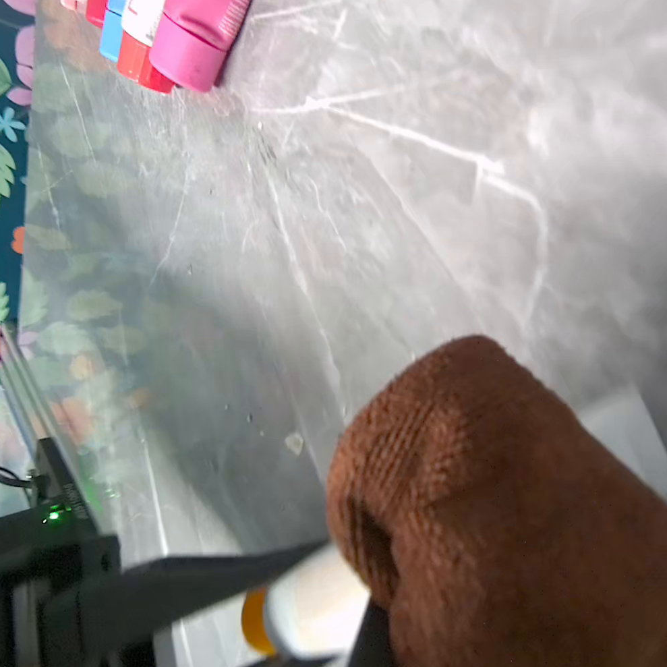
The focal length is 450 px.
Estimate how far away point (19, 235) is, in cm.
56.4
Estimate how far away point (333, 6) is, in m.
0.176
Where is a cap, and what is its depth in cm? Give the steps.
Position in the image: (191, 60)
Opposite edges: (171, 79), (196, 37)
Span in the image = √((196 - 171)² + (79 - 37)²) = 49 px
Physical span ≈ 2.2 cm
Depth = focal length · physical span / span in the image = 450 · 2.2 / 49 = 20.2 cm
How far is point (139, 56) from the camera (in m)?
0.226
